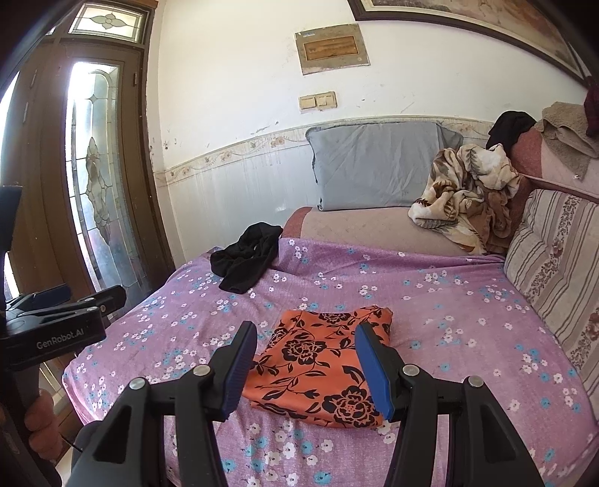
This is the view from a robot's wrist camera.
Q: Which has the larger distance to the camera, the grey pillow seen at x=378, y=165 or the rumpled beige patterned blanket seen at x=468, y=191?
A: the grey pillow
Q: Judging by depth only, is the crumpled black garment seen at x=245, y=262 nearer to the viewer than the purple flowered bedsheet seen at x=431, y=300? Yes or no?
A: no
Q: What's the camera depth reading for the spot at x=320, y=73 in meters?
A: 0.802 meters
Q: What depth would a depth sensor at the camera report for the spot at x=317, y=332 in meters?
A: 0.449 meters
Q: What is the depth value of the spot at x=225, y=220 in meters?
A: 1.226 meters
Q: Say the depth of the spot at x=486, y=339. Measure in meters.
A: 0.362 meters
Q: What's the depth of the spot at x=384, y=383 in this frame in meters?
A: 0.078 meters
